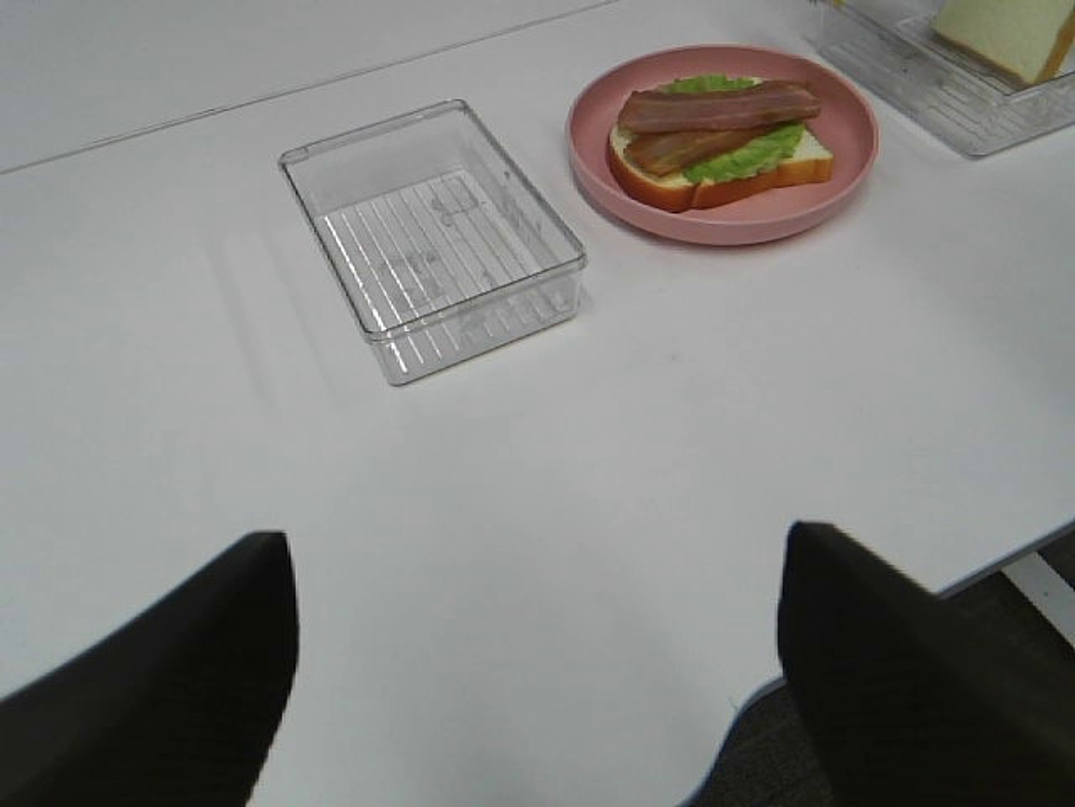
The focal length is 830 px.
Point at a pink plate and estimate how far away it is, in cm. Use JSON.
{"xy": [775, 214], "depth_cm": 54.4}
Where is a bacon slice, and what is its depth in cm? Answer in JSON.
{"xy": [665, 152], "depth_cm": 55.0}
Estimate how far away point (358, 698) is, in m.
0.358
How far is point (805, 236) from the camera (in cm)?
53.8
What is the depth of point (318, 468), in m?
0.438
